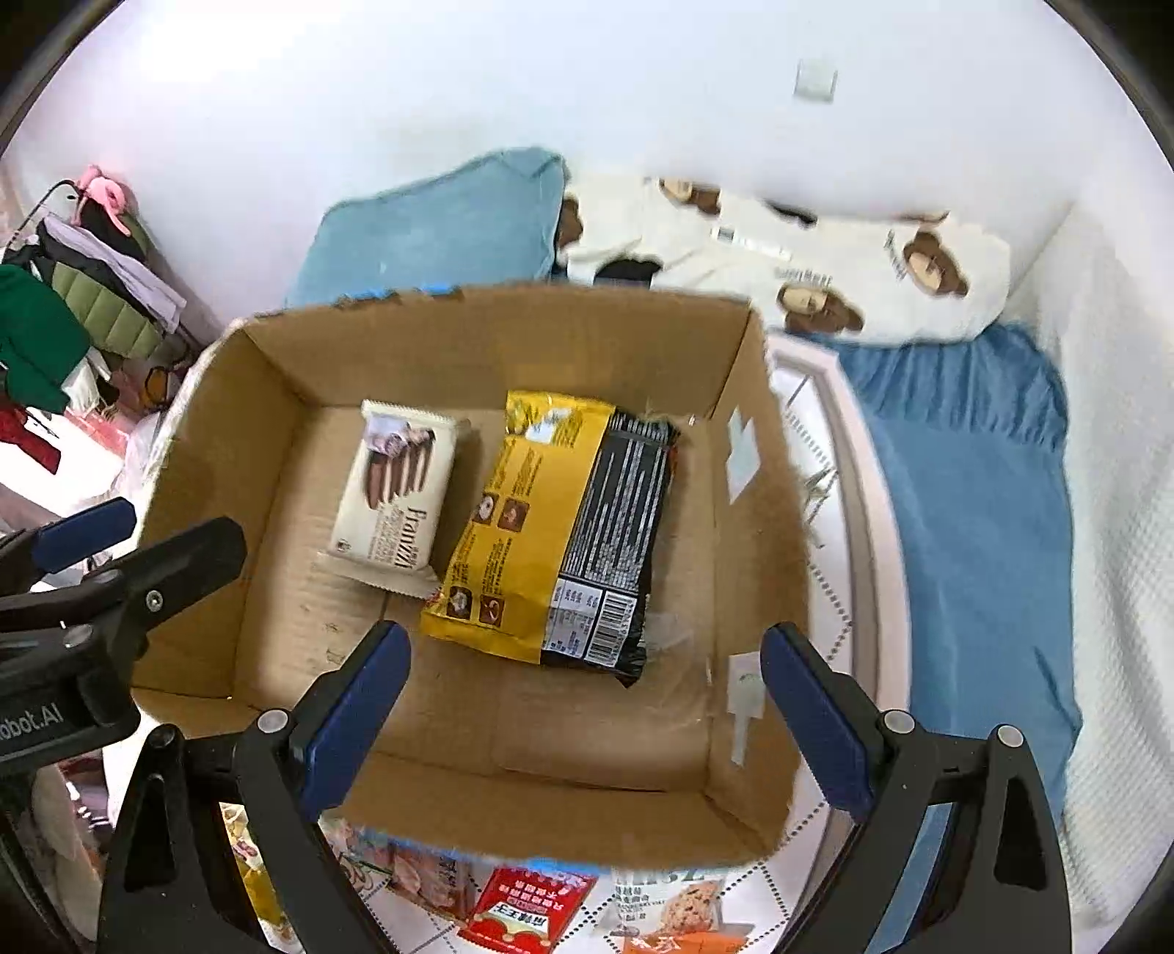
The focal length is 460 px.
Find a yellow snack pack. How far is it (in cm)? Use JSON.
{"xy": [548, 574], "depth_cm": 21.6}
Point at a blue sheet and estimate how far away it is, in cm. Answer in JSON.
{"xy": [968, 425], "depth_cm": 60.1}
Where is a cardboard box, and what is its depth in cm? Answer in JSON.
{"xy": [495, 756], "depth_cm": 20.9}
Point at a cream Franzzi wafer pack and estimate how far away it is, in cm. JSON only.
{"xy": [393, 498], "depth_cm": 24.6}
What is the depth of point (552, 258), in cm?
78.9
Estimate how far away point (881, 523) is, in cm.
25.2
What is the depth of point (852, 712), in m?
0.068
